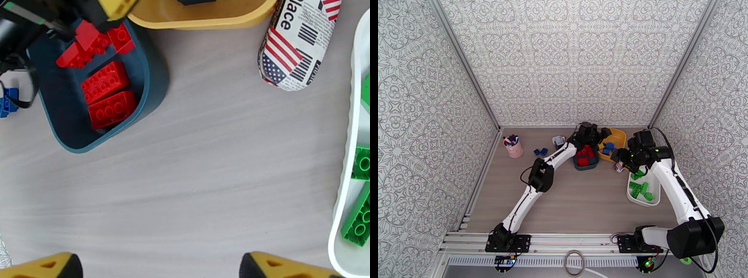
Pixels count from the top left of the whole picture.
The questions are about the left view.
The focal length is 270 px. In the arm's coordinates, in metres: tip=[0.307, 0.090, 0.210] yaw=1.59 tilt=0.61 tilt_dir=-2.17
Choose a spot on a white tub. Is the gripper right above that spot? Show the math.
White tub: at (352, 133)
Spot straight below the gripper: (261, 160)
Offset right in the image: about 0.085 m
Offset up in the image: about 0.040 m
Image right, in the arm's axes = (cos(yaw), sin(yaw)) = (cos(1.59), sin(1.59)) = (-0.019, 1.000)
Image up, in the arm's axes = (-sin(yaw), cos(yaw)) = (-1.000, -0.019)
Move = offset right * image right + offset up * image up = 0.085 * (-0.019, 1.000) + 0.040 * (-1.000, -0.019) = (-0.042, 0.084) m
Target = tip + move = (0.307, 0.090) + (-0.042, 0.084) = (0.265, 0.174) m
Length of the move = sqrt((-0.042)^2 + 0.084^2) = 0.094 m
Lined up (within 0.02 m)? 0.094 >= 0.02, so no
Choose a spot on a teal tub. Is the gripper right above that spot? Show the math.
Teal tub: at (154, 76)
Spot straight below the gripper: (261, 160)
Offset right in the image: about -0.093 m
Offset up in the image: about 0.084 m
Image right, in the arm's axes = (cos(yaw), sin(yaw)) = (cos(1.59), sin(1.59)) = (-0.019, 1.000)
Image up, in the arm's axes = (-sin(yaw), cos(yaw)) = (-1.000, -0.019)
Move = offset right * image right + offset up * image up = -0.093 * (-0.019, 1.000) + 0.084 * (-1.000, -0.019) = (-0.082, -0.095) m
Target = tip + move = (0.307, 0.090) + (-0.082, -0.095) = (0.225, -0.005) m
Length of the move = sqrt((-0.082)^2 + (-0.095)^2) = 0.125 m
Lined up (within 0.02 m)? 0.125 >= 0.02, so no
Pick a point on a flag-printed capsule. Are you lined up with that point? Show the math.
Flag-printed capsule: at (301, 20)
Spot straight below the gripper: (261, 160)
Offset right in the image: about 0.046 m
Offset up in the image: about 0.135 m
Image right, in the arm's axes = (cos(yaw), sin(yaw)) = (cos(1.59), sin(1.59)) = (-0.019, 1.000)
Image up, in the arm's axes = (-sin(yaw), cos(yaw)) = (-1.000, -0.019)
Move = offset right * image right + offset up * image up = 0.046 * (-0.019, 1.000) + 0.135 * (-1.000, -0.019) = (-0.136, 0.043) m
Target = tip + move = (0.307, 0.090) + (-0.136, 0.043) = (0.171, 0.133) m
Length of the move = sqrt((-0.136)^2 + 0.043^2) = 0.143 m
Lined up (within 0.02 m)? 0.143 >= 0.02, so no
